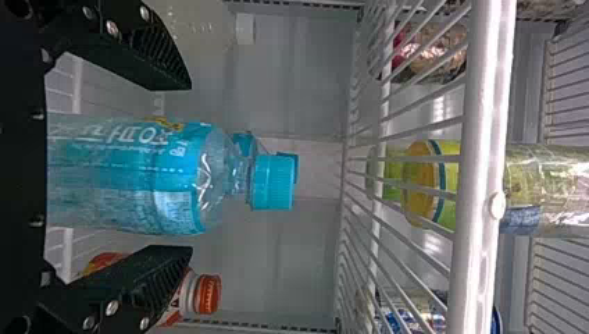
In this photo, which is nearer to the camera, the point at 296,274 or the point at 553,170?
the point at 553,170

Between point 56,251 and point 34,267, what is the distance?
251 mm

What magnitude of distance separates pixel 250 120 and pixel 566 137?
0.44m

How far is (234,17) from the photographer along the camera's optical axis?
0.29 meters

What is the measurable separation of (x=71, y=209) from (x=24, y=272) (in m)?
0.09

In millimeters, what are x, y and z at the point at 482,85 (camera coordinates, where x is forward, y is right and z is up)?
(110, 67, 29)

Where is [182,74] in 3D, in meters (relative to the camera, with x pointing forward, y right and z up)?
(0.179, -0.070, 0.054)

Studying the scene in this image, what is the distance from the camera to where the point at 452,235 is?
12.8 cm

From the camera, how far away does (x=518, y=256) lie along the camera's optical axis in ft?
1.49

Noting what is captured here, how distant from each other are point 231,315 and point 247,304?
0.03 m

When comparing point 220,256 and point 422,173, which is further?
point 220,256

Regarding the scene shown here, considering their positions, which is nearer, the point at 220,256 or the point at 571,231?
the point at 571,231

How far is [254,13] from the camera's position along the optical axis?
0.44m

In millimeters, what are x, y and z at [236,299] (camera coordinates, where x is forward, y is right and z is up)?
(456, -95, -203)

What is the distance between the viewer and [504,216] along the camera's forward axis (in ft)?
0.54

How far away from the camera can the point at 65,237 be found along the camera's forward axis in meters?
0.28

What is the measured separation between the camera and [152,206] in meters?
0.14

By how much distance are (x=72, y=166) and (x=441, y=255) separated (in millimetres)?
477

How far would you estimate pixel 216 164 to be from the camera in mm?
156

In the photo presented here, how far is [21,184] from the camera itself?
0.07 m

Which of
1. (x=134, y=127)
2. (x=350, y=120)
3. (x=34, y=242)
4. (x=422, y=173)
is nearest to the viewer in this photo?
(x=34, y=242)

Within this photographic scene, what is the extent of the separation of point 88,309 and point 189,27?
260 mm

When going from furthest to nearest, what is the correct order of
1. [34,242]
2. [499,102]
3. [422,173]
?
[422,173], [499,102], [34,242]
